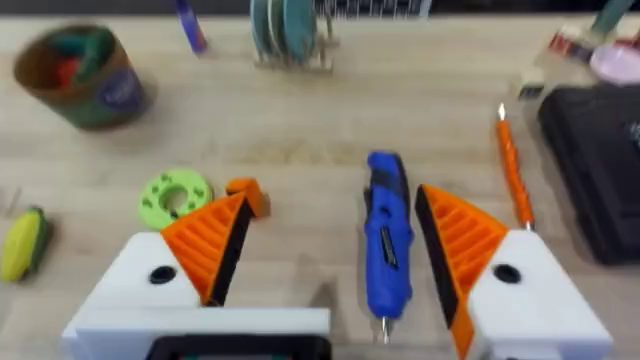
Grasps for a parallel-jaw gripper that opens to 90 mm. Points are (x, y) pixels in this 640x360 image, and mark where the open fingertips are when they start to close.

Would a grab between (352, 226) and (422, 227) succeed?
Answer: Yes

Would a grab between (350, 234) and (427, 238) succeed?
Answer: Yes

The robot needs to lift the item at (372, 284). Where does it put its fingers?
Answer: [[355, 230], [421, 231]]

